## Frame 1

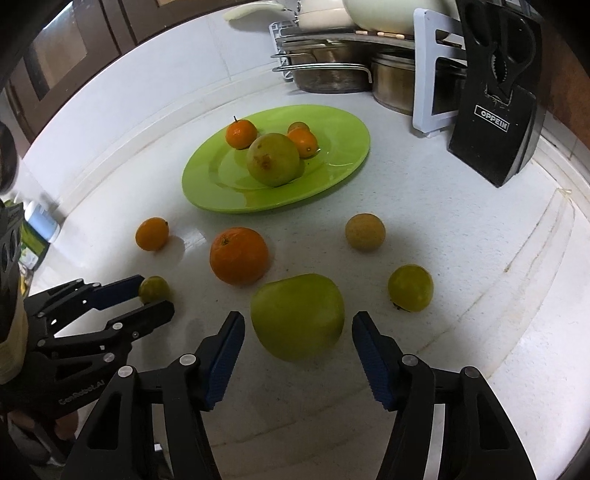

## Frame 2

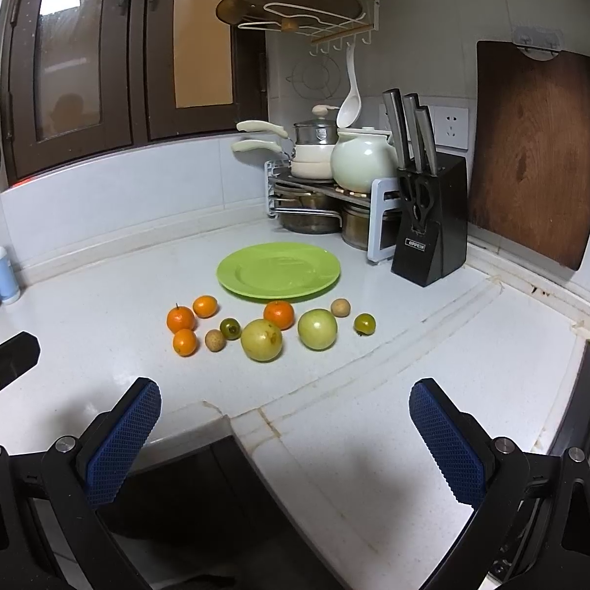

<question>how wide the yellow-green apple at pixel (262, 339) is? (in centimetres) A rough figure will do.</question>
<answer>roughly 5 cm</answer>
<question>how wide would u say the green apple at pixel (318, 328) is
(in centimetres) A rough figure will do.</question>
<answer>Around 5 cm, I'd say.</answer>
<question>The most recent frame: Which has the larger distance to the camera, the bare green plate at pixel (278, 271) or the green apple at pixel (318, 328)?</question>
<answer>The bare green plate, by depth.</answer>
